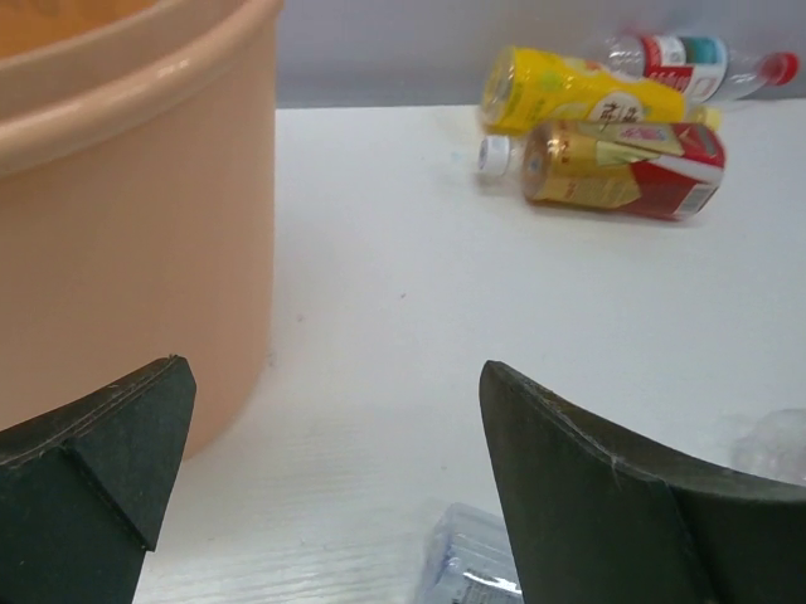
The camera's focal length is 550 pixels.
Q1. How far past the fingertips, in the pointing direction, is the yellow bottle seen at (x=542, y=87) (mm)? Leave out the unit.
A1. 359

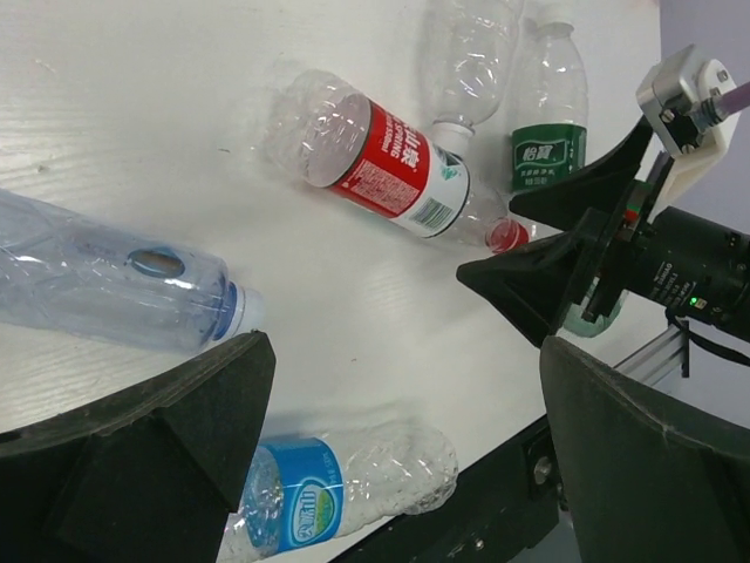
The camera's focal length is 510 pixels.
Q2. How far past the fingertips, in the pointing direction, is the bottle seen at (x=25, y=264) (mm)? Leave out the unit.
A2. 56

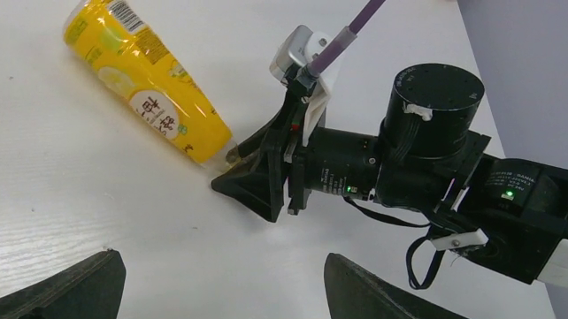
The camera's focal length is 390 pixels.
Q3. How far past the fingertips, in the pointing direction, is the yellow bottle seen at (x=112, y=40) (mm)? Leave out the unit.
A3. 242

